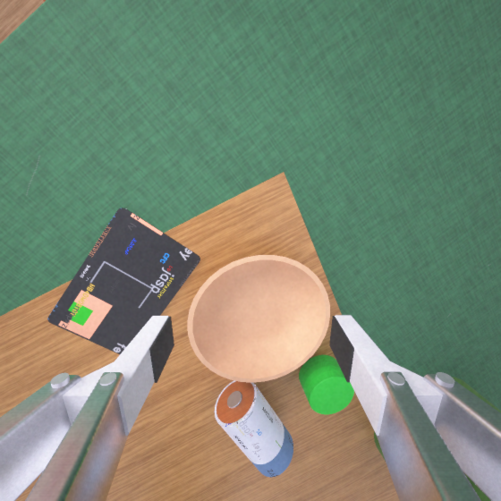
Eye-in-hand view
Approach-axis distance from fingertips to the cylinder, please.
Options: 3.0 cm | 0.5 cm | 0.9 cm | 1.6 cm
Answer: 3.0 cm
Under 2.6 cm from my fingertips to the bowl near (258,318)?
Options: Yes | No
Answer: No
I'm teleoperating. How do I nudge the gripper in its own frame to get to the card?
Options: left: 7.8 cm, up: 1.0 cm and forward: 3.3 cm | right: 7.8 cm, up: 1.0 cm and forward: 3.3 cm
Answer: left: 7.8 cm, up: 1.0 cm and forward: 3.3 cm
